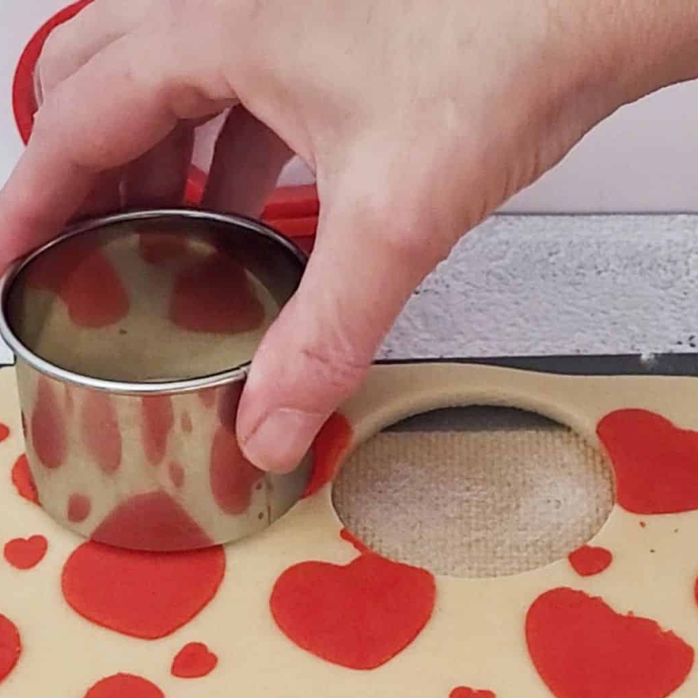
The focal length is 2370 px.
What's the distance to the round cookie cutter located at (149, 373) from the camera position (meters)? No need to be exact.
roughly 0.46 m
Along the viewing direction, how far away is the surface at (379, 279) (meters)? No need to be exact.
roughly 0.39 m
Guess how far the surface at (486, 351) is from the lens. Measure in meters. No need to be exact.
roughly 0.50 m
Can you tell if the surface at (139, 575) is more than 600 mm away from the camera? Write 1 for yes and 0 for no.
0
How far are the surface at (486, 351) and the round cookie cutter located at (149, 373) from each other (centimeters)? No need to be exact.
roughly 8 cm
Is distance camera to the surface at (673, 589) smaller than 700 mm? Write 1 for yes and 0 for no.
1
